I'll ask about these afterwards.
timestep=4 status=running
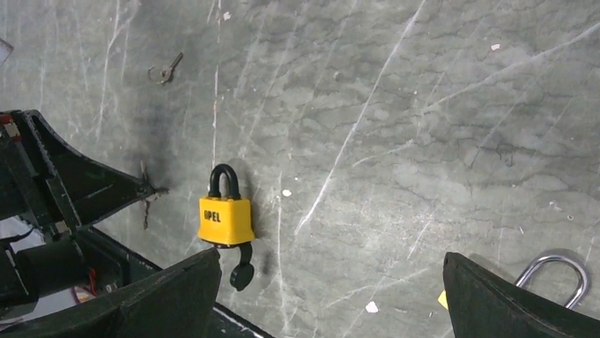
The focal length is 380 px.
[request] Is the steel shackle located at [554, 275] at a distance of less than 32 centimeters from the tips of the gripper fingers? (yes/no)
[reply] yes
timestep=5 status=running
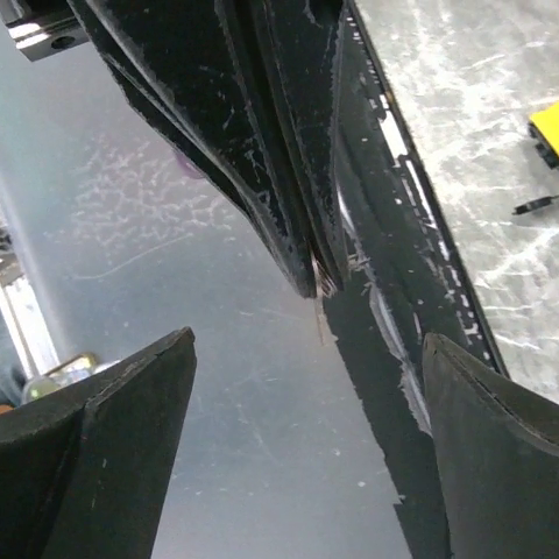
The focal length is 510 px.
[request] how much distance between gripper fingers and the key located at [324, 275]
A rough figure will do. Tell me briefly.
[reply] Something like 2 centimeters.
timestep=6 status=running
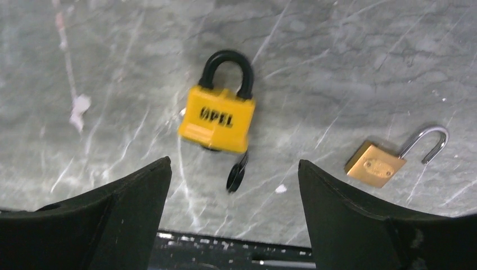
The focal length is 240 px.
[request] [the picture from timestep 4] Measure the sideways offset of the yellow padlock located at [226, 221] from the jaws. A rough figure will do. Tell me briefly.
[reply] About 9 centimeters to the left.
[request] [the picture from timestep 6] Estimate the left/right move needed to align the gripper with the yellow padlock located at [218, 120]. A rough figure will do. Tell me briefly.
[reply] 1 centimeter to the left, roughly.
